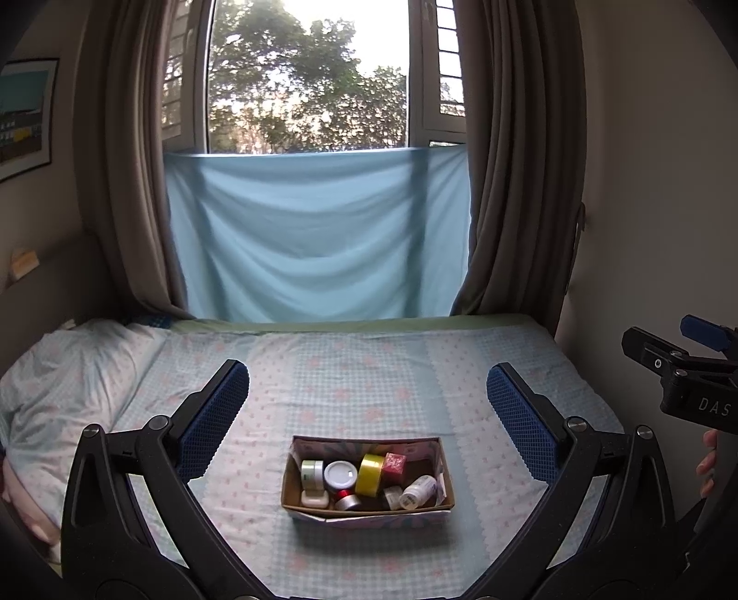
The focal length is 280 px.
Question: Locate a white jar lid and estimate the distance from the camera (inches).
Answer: (340, 474), 19.1 inches

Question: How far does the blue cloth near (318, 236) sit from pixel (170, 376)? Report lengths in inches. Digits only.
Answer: 30.7

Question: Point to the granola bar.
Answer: can't see any granola bar

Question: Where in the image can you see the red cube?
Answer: (395, 463)

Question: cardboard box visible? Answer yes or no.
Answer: yes

